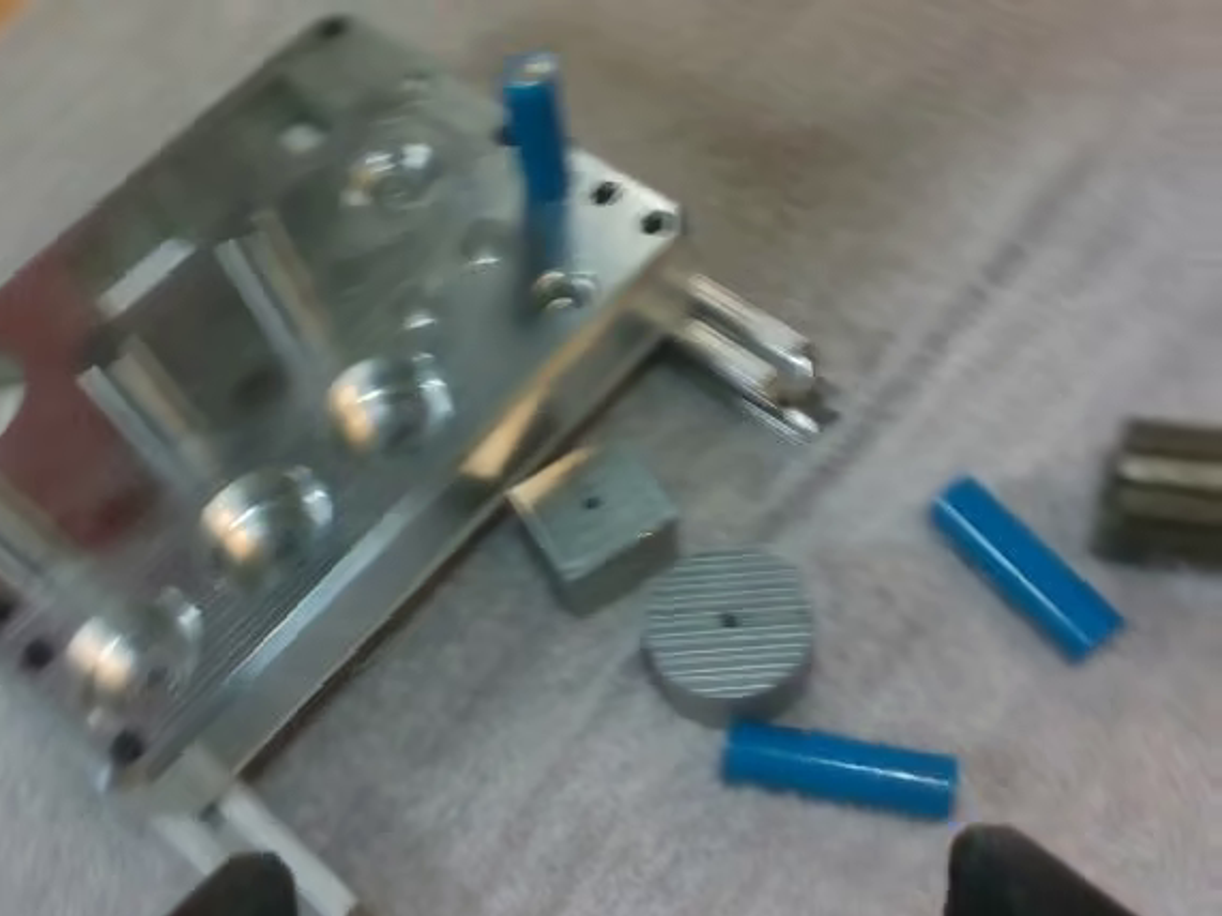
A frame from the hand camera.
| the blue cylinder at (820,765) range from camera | 37 centimeters |
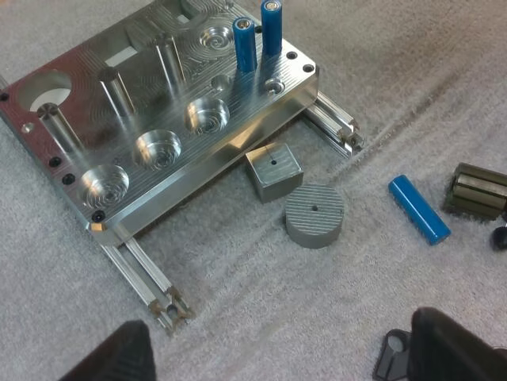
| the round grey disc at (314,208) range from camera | 40 centimeters |
